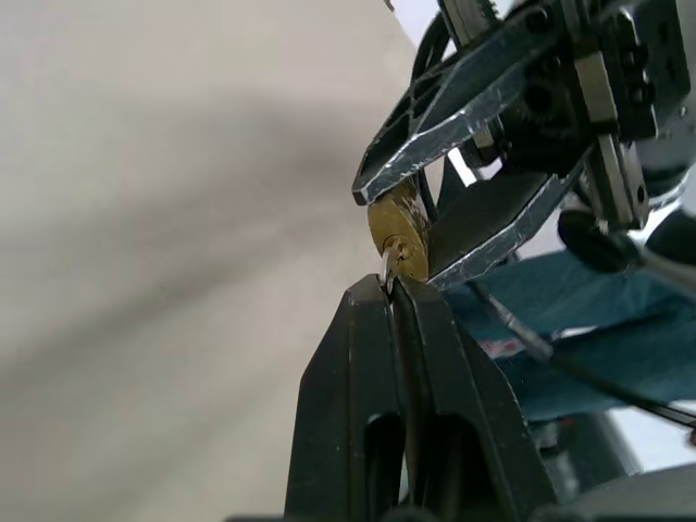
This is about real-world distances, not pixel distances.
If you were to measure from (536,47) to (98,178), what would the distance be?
0.590ft

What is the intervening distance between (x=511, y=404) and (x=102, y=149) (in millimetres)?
205

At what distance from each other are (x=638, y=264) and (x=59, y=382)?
1.077 ft

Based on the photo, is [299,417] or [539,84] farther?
[539,84]

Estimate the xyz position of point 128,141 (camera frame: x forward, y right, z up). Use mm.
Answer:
(209, -106, 59)

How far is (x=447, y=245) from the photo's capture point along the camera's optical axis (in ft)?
0.375

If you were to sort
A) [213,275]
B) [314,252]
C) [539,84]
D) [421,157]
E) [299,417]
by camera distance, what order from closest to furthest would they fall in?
1. [299,417]
2. [421,157]
3. [539,84]
4. [213,275]
5. [314,252]

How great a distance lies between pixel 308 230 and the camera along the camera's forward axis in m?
0.279

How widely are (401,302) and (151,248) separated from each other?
0.150 m

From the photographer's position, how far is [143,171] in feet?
0.685

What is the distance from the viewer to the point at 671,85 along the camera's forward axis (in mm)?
119

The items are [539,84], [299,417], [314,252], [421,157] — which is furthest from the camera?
[314,252]

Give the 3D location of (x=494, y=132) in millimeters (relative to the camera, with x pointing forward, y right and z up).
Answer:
(148, 51, 45)

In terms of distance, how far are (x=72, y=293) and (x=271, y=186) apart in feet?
0.438

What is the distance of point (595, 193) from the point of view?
0.453ft

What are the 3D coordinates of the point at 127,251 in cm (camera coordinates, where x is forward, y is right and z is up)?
(18.8, -9.6, 0.5)

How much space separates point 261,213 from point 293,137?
77 mm

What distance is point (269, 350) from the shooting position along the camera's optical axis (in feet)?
0.730

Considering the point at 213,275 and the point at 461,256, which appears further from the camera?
the point at 213,275

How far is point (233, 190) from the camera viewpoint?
246mm

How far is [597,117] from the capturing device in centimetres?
12.2

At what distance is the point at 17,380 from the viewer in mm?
144

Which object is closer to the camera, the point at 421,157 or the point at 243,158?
the point at 421,157
